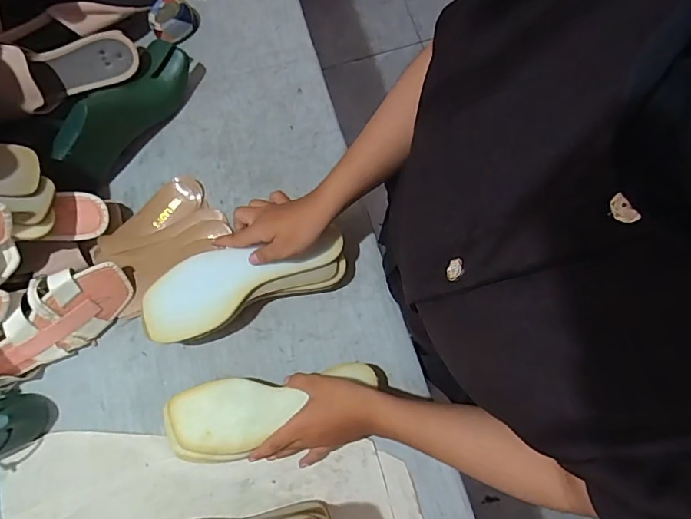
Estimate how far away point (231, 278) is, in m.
0.538
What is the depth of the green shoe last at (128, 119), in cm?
61.2
